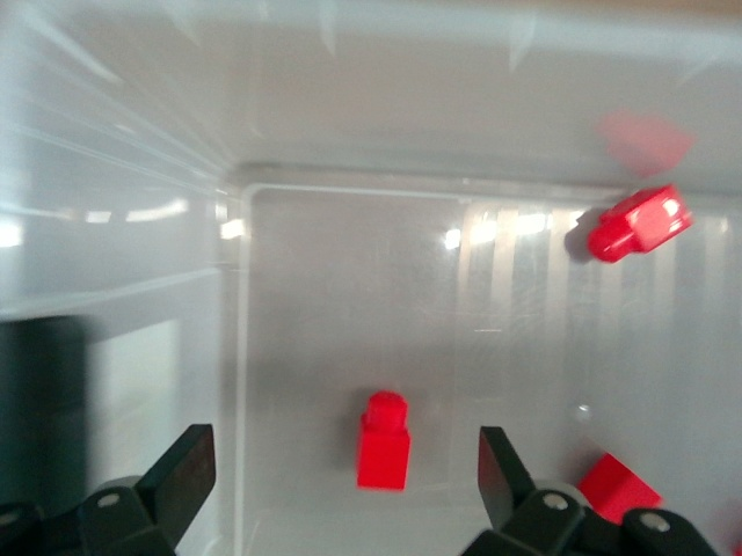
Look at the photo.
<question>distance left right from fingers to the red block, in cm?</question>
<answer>right 1.5 centimetres</answer>
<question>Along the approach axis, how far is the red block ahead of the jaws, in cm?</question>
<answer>10.6 centimetres</answer>
